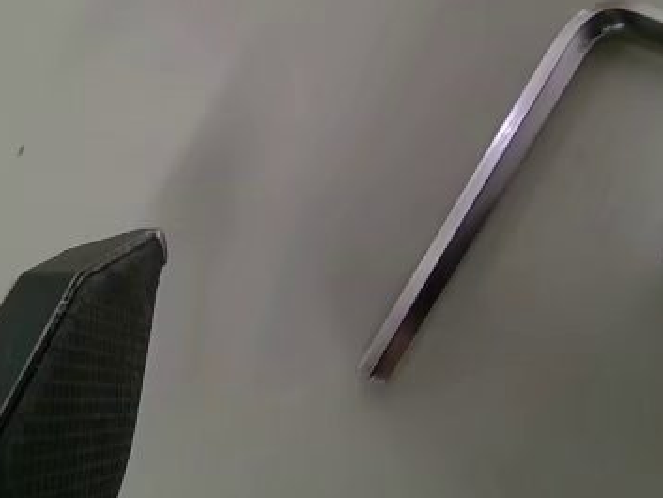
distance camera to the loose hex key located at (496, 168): 119 mm.
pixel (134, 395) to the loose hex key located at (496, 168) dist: 65 mm.
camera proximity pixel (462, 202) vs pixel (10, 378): Pixel (10, 378).
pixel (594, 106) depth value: 116 mm.
